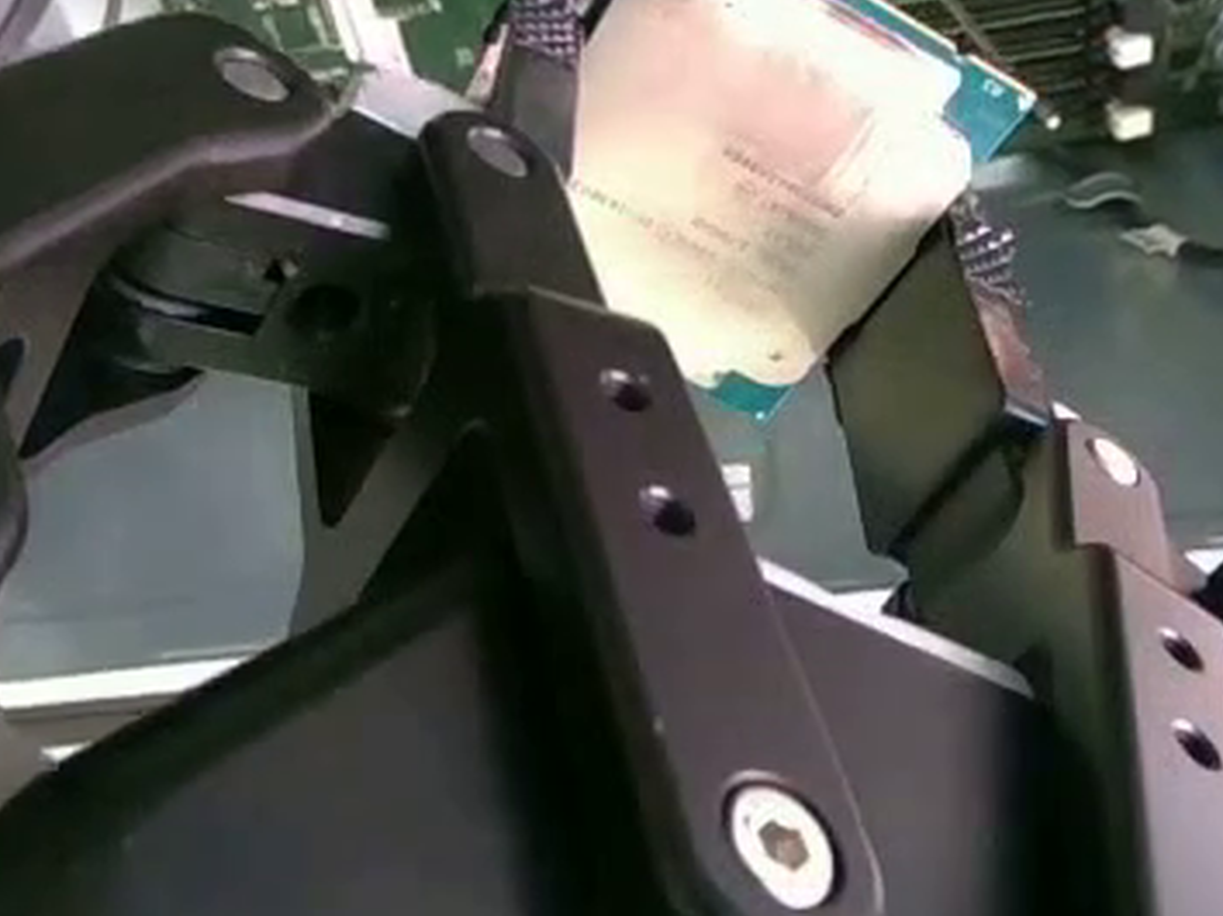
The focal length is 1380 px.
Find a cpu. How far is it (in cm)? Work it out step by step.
Pixel: (779, 184)
Edge pixels: (578, 63), (903, 261)
Span in pixels = √((903 - 578)² + (261 - 63)²) = 381 px
Physical span ≈ 4.0 cm
Depth = focal length × physical span / span in pixels = 1380 × 4.0 / 381 = 14.5 cm
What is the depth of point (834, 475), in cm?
27.7
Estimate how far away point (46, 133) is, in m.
0.086
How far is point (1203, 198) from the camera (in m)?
0.329
